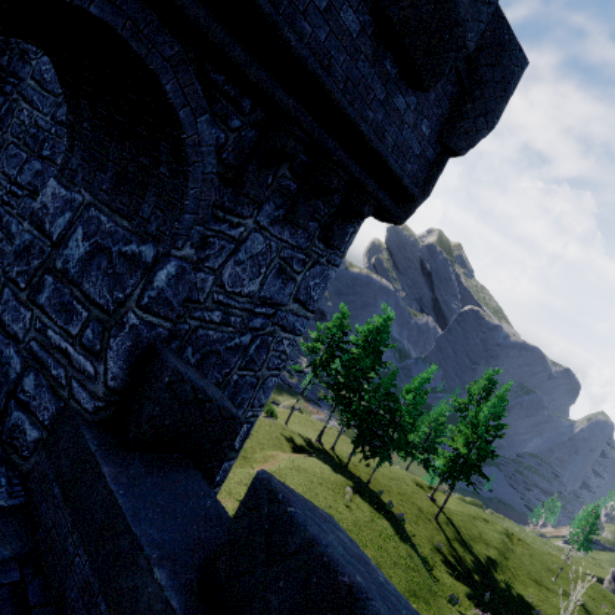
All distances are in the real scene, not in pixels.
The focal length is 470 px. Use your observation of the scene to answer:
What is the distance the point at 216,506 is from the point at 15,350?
2.85 m

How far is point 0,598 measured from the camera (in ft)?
13.3

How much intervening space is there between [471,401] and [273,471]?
2167cm

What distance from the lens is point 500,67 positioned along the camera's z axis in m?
6.62

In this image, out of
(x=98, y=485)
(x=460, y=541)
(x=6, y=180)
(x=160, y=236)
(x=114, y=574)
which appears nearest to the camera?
(x=114, y=574)

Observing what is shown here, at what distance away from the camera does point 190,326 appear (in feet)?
17.9

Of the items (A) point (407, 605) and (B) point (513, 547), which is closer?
(A) point (407, 605)

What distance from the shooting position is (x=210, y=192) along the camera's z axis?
458 centimetres

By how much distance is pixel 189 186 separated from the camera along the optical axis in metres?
4.38

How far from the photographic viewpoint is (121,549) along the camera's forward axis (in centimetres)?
377

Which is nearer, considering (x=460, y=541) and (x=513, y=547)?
(x=460, y=541)

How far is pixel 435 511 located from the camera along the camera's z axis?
1668 inches

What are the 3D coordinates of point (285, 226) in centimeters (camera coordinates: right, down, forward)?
(-25, -102, 585)

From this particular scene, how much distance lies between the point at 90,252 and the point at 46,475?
2170mm

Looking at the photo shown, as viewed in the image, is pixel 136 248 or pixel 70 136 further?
pixel 70 136

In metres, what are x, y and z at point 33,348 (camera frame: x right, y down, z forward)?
(-2.85, 0.41, 5.32)

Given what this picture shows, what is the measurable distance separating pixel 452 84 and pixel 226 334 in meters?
4.61

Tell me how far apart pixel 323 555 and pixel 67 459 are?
286 centimetres

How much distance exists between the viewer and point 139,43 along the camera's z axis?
11.2ft

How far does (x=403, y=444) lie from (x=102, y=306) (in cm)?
3407

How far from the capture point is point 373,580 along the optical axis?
3.22 m

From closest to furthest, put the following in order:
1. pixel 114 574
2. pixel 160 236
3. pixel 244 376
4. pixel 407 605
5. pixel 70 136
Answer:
pixel 407 605 → pixel 114 574 → pixel 160 236 → pixel 70 136 → pixel 244 376

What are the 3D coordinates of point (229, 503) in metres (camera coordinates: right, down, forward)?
(-3.86, 9.98, 25.48)
